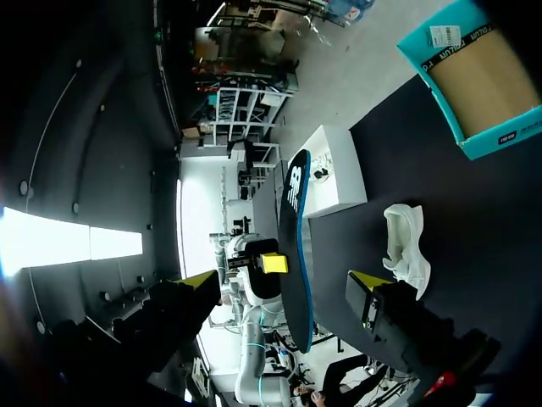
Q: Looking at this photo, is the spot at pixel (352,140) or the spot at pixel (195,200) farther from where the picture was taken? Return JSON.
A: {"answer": "spot at pixel (195,200)"}
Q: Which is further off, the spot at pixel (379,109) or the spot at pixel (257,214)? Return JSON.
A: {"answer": "spot at pixel (257,214)"}
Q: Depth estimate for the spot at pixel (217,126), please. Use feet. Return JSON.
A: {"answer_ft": 14.1}
